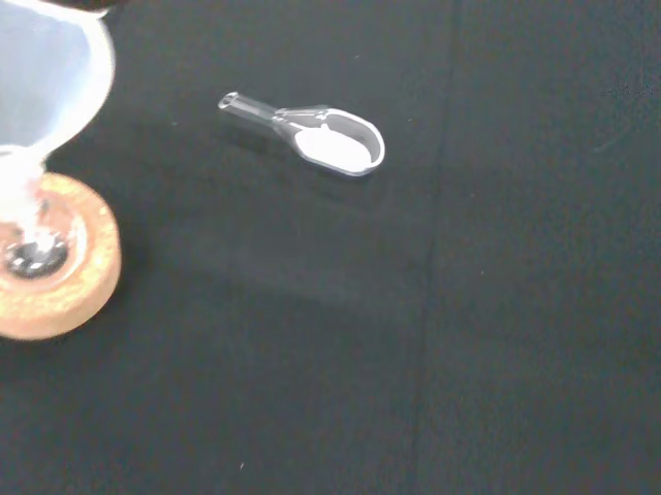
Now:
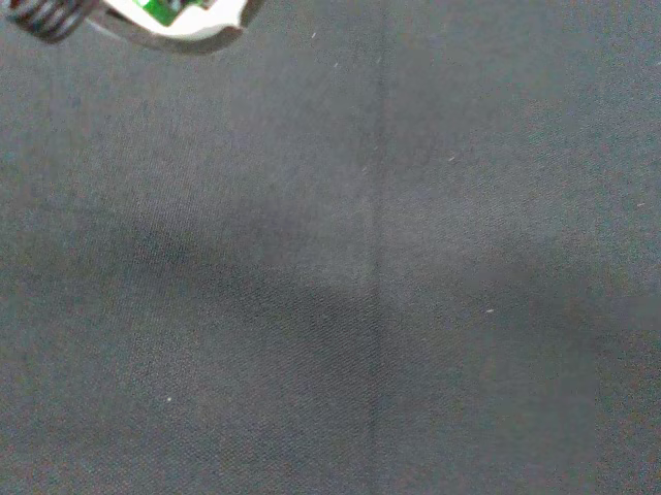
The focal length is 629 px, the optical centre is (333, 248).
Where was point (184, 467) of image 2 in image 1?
[348, 320]
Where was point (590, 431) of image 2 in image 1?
[525, 331]
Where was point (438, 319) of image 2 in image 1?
[461, 272]
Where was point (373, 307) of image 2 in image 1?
[431, 263]
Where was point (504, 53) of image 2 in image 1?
[513, 134]
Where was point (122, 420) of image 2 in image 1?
[323, 298]
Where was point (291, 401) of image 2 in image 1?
[392, 300]
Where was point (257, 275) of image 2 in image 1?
[379, 242]
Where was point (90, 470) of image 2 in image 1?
[311, 316]
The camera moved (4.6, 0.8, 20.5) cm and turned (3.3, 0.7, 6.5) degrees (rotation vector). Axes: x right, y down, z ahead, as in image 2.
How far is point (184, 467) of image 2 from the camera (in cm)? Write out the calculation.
Match in image 1: (348, 320)
Lens distortion: small
Corrected for the turn = (348, 320) rotated by (-3.3, -0.7, -6.5) degrees = (351, 355)
Disparity in x = 351 - 184 = 167 px
Pixels from centre = 351 - 333 = 18 px
Depth = (focal length · move right - pixels from centre · move ahead) / disparity = (629 · 4.6 - 18 · 20.5) / 167 = (2893.4 - 369) / 167 = 2524.4 / 167 = 15.1 cm
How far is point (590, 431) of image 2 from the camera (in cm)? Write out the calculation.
Match in image 1: (525, 331)
Lens distortion: small
Corrected for the turn = (525, 331) rotated by (-3.3, -0.7, -6.5) degrees = (528, 346)
Disparity in y = 346 - 431 = -85 px
Pixels from centre = 346 - 248 = 98 px
Depth = (focal length · move down - pixels from centre · move ahead) / disparity = (629 · 0.8 - 98 · 20.5) / (-85) = (503.2 - 2009) / (-85) = -1505.8 / (-85) = 17.7 cm
